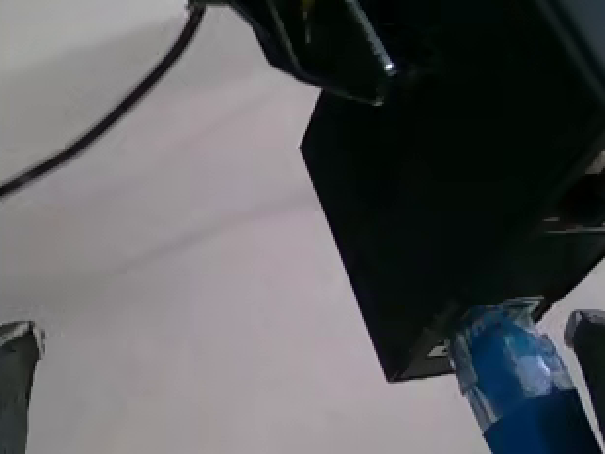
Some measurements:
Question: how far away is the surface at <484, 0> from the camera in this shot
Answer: It's 91 mm away.

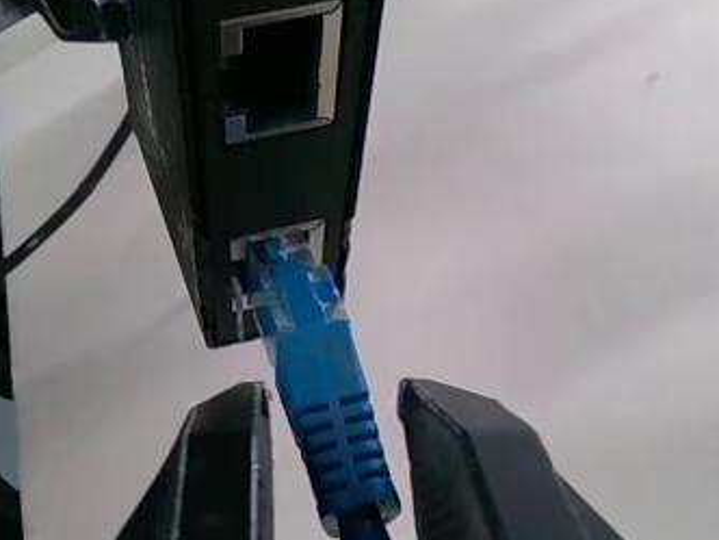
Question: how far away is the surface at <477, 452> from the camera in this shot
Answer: It's 76 mm away.

